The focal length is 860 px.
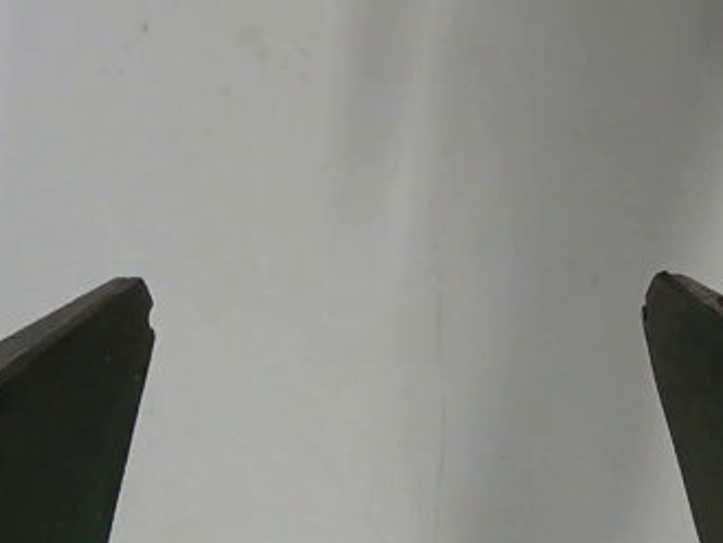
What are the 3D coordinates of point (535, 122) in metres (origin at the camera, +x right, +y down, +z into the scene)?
(0.071, -0.061, 0.344)

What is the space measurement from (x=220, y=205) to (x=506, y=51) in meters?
0.15

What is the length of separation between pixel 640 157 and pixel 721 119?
0.108 feet

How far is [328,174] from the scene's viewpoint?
38.7 cm

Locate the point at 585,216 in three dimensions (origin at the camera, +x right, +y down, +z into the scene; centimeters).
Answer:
(9.0, -2.2, 34.0)

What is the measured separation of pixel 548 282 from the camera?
0.35m

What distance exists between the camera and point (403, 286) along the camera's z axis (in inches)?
14.86

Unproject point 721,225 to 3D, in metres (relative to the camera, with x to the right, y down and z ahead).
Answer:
(0.136, -0.017, 0.318)

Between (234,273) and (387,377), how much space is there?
0.296ft

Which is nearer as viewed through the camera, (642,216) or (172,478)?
(642,216)

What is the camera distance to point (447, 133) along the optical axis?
1.185ft

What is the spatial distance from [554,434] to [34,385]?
0.921 feet

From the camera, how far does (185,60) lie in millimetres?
414

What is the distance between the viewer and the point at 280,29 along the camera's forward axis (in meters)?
0.39

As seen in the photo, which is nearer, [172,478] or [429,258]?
[429,258]

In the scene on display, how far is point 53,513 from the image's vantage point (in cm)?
11.4

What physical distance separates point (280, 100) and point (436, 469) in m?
0.18

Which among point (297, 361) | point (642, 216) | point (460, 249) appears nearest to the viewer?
point (642, 216)

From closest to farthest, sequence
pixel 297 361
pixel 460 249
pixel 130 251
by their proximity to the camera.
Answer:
pixel 460 249 → pixel 297 361 → pixel 130 251

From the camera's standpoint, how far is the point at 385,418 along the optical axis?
388 millimetres

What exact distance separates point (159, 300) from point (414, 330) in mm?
136

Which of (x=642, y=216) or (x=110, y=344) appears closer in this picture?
(x=110, y=344)

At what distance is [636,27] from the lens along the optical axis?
1.059ft
